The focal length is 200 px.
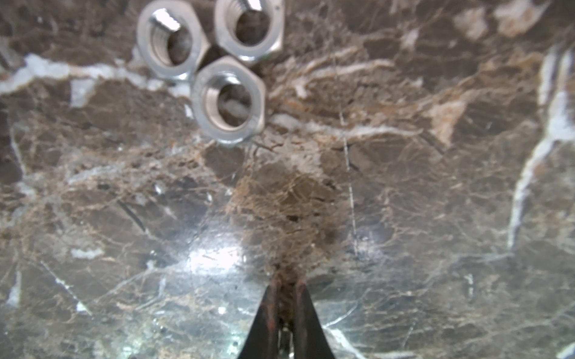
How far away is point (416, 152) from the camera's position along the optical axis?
3.12 inches

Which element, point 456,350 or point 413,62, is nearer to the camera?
point 413,62

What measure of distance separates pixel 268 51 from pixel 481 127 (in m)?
0.081

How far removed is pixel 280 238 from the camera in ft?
0.297

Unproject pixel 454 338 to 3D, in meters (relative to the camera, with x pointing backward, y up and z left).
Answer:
(-0.102, -0.073, -0.082)

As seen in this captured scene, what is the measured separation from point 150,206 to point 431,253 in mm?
124

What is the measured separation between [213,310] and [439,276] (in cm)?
10.8

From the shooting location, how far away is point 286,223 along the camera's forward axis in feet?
0.290

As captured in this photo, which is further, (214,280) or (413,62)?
(214,280)

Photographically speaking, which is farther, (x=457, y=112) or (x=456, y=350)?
(x=456, y=350)

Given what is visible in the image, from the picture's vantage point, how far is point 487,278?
0.093 meters

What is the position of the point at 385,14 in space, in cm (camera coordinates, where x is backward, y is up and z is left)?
(-6.8, 5.1, -3.2)

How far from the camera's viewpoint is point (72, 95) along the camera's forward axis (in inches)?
3.05

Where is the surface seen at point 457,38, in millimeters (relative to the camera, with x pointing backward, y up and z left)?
(-69, 45, -57)

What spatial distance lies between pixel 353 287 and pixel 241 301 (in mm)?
54

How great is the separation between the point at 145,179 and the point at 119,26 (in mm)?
52

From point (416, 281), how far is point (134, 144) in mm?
134

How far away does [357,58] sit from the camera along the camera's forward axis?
0.071 meters

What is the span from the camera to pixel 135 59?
0.241ft

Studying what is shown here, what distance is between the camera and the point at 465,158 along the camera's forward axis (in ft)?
0.260

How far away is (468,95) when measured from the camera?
7.4 cm
